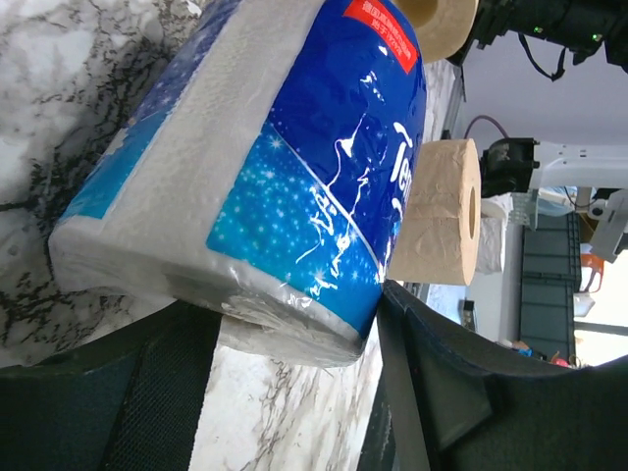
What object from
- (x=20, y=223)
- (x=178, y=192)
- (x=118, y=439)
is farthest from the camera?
(x=20, y=223)

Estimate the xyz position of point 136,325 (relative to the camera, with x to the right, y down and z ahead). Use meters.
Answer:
(-0.046, 0.021, 0.097)

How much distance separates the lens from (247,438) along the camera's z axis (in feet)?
0.75

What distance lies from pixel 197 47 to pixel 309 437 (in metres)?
0.28

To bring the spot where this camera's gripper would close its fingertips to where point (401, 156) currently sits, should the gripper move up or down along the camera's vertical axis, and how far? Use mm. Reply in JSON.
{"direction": "up", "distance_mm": 48}

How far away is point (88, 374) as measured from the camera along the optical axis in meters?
0.06

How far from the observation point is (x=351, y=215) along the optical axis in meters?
0.11

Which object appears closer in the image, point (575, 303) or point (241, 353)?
point (241, 353)

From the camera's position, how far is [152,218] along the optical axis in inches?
3.53

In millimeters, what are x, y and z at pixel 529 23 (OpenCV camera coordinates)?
(238, -244, 427)

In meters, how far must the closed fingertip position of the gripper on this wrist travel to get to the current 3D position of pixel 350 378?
0.25

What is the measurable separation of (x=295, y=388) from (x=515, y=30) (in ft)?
1.50

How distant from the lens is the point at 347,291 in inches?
4.39

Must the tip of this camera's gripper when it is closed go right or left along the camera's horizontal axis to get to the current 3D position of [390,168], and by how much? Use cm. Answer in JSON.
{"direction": "right", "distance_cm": 3.1}

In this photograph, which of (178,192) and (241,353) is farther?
(241,353)

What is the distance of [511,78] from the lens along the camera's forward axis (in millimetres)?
817

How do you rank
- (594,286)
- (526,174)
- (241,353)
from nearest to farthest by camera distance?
(241,353), (526,174), (594,286)

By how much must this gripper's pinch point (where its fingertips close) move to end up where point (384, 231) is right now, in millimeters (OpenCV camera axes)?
(29, -22, -23)

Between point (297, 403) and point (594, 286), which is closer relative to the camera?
point (297, 403)

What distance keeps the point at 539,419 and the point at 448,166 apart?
22.6 centimetres

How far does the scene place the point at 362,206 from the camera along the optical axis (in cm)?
11.7

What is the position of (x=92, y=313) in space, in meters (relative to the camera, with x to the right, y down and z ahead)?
(-0.084, 0.027, 0.143)

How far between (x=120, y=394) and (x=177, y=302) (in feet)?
0.14

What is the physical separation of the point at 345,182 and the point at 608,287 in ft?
10.42

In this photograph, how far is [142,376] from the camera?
8.1 centimetres

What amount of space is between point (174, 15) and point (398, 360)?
0.17m

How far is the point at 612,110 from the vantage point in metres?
0.80
